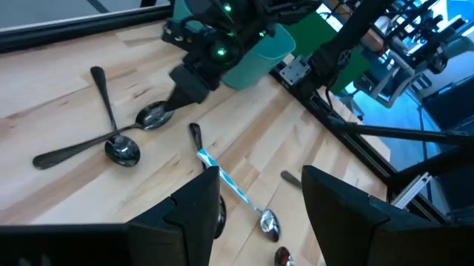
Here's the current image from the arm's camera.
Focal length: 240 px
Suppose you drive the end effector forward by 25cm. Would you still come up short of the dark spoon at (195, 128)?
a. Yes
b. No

a

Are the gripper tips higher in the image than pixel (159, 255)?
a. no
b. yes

b

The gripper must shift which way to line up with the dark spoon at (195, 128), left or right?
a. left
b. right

a

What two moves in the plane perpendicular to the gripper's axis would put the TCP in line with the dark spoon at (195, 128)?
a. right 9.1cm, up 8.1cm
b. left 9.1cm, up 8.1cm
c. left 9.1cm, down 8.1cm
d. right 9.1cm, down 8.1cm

c

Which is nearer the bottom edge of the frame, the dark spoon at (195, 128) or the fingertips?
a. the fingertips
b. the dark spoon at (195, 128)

a

